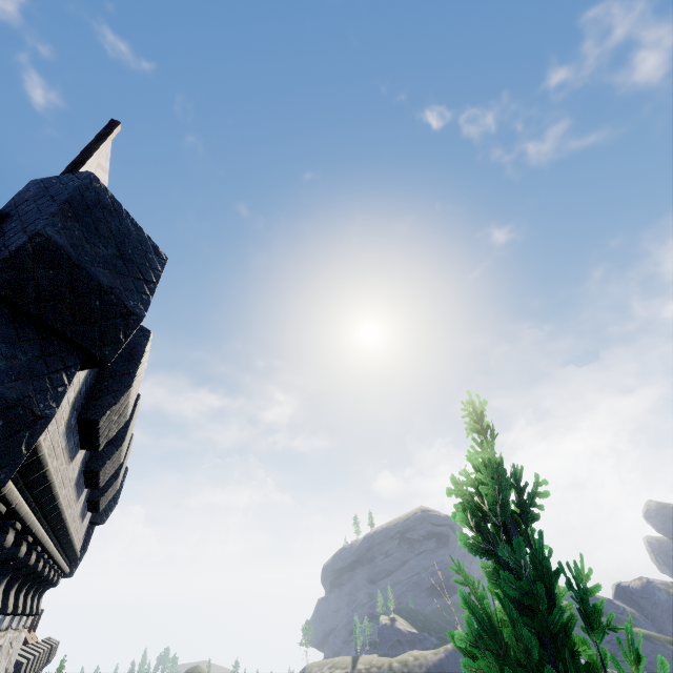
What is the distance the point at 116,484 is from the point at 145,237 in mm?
7721

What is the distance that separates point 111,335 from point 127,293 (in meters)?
0.53

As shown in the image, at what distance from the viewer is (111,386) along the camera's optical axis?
5242 mm

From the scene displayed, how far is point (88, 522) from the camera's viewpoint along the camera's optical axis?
998 centimetres

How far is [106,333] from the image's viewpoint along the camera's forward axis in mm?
3760

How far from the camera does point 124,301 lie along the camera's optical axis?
154 inches

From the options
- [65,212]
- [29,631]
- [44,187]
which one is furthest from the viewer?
[29,631]

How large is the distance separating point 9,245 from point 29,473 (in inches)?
95.3

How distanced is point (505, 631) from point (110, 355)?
4.32 meters

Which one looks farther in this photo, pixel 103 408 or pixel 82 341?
pixel 103 408

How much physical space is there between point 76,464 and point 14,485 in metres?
2.40

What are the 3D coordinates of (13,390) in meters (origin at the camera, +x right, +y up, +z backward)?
(-2.81, -0.47, -2.92)

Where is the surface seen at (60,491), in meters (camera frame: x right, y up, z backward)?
(-4.23, -2.37, -5.15)

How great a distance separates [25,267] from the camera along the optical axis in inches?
120

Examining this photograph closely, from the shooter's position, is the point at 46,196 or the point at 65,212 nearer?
the point at 65,212

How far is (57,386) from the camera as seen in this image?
329 centimetres

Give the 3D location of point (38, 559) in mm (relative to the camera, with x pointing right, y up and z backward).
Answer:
(-5229, -3920, -5902)

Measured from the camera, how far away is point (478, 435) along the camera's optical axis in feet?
9.34

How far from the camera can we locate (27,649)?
25297 millimetres

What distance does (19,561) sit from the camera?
5.12 m

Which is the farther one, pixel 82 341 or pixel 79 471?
pixel 79 471

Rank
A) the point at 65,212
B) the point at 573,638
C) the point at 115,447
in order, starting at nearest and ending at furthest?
1. the point at 573,638
2. the point at 65,212
3. the point at 115,447

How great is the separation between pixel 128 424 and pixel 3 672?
5.94 meters
